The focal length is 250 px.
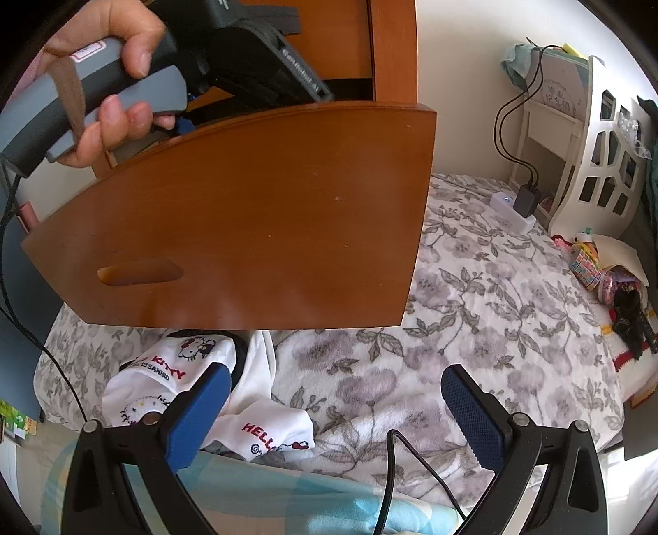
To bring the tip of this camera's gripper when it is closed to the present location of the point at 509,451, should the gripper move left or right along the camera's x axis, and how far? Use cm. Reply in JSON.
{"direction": "right", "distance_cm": 5.1}

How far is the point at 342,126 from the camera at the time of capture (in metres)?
0.081

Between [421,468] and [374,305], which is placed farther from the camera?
[421,468]

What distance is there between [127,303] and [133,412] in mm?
96

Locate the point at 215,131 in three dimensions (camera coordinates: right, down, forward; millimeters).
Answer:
(-47, -64, 79)

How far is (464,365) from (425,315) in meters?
0.087

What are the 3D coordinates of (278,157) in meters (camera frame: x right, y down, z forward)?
(-0.022, -0.053, 0.090)

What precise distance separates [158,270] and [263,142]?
0.113 metres

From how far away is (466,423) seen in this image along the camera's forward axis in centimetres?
7.7

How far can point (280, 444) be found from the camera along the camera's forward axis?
180mm

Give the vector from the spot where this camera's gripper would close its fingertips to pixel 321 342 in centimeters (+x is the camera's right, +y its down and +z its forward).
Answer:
(-1.5, 2.9, 18.6)

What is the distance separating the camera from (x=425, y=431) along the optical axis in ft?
0.756

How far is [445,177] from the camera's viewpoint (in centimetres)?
57.5

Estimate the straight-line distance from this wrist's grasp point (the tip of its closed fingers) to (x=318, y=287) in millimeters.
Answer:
44

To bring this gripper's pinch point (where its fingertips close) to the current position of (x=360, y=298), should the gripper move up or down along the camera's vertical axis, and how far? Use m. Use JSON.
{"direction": "up", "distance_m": 0.031}

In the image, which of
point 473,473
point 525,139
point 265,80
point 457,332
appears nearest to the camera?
point 265,80

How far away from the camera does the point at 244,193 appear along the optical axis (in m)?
0.103

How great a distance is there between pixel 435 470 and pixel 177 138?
13.10 inches

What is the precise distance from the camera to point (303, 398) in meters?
0.270

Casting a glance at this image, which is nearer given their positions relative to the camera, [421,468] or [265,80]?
[265,80]

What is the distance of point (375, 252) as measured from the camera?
0.420 feet

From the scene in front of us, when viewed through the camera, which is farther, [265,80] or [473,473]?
[473,473]

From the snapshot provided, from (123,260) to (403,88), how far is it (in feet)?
0.983

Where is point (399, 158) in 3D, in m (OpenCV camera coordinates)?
(0.027, -0.053, 0.089)

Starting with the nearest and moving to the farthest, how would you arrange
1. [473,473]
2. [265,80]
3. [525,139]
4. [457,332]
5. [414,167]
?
[414,167] < [265,80] < [473,473] < [457,332] < [525,139]

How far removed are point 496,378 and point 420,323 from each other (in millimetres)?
128

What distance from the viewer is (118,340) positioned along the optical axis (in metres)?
0.333
